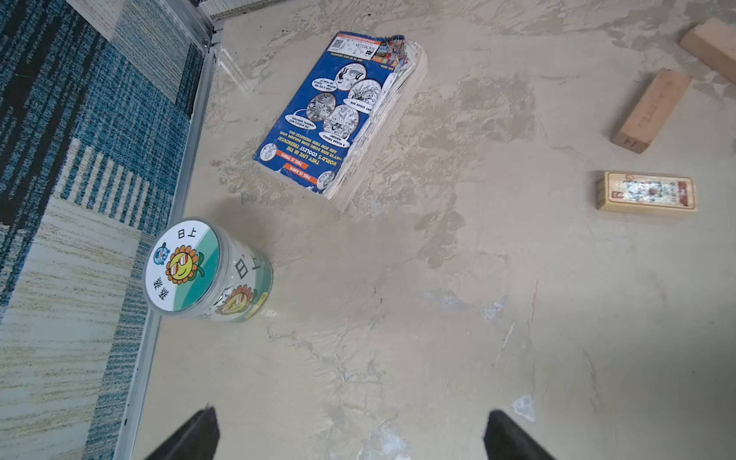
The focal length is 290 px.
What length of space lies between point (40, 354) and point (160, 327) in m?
0.105

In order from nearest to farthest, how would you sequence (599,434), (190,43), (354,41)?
(599,434) < (354,41) < (190,43)

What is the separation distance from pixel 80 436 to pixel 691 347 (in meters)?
0.577

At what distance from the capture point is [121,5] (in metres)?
0.390

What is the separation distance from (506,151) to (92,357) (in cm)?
51.0

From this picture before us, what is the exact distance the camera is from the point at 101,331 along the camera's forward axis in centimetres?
33.6

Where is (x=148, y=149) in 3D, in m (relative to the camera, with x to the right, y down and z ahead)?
(-0.327, -0.112, 0.417)

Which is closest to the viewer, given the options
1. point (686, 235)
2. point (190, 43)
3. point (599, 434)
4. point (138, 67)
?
point (599, 434)

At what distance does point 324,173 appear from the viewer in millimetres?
310

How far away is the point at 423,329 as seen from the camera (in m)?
0.271

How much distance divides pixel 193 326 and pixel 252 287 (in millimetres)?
104

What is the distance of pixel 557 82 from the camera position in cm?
31.9

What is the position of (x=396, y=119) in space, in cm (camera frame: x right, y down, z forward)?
(3.1, -11.9, 33.7)

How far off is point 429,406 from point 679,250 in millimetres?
233

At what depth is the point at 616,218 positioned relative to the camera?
267 mm

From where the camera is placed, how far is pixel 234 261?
25.7cm

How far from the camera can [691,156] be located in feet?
0.886

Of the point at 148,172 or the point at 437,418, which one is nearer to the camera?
the point at 437,418

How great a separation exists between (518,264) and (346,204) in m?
0.176

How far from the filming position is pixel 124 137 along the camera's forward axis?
1.247ft

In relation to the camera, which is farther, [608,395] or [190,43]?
[190,43]

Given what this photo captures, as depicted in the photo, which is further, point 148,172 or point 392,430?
point 148,172

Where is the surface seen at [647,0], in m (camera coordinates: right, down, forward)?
(0.292, -0.224, 0.326)
